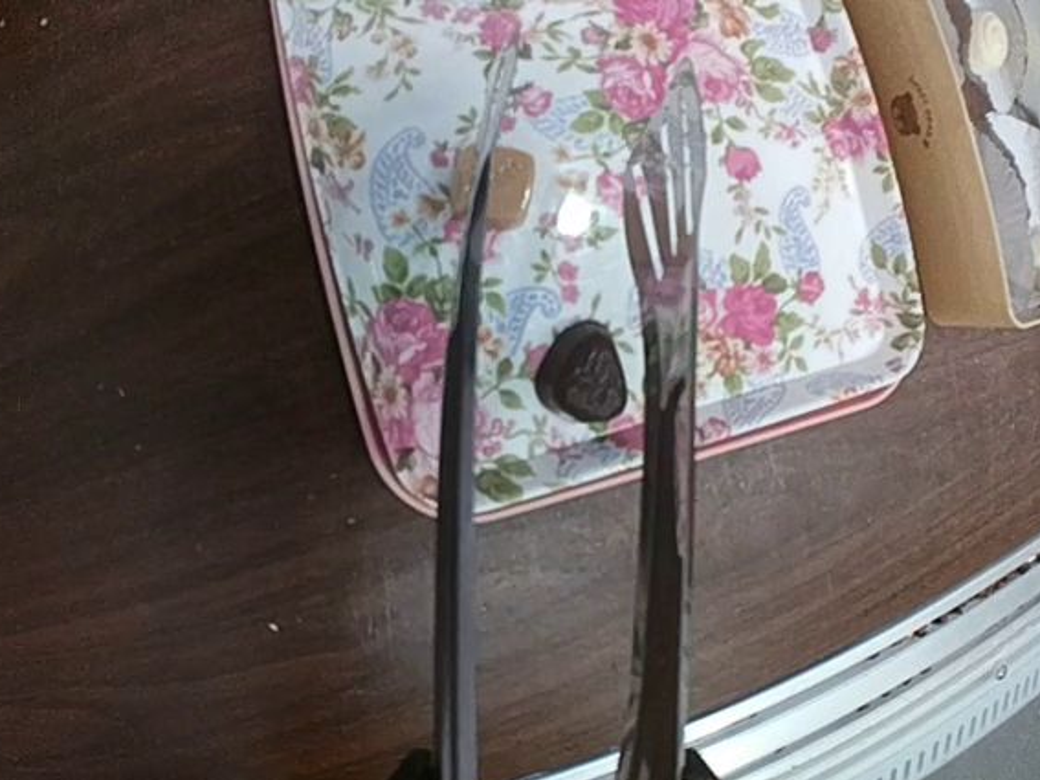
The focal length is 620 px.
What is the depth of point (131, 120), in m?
0.164
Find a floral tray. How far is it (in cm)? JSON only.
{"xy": [813, 322], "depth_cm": 22.2}
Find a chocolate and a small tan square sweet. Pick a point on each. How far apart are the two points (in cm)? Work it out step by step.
Chocolate: at (580, 384), depth ≈ 19.0 cm
Small tan square sweet: at (512, 188), depth ≈ 18.4 cm
Difference across the image ≈ 6.7 cm
Depth difference = 19.0 - 18.4 = 0.6 cm
Straight-line distance = sqrt(difference across the image^2 + depth difference^2) = sqrt(6.7^2 + 0.6^2) = 6.7 cm
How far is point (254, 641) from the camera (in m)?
0.208
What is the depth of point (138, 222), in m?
0.173
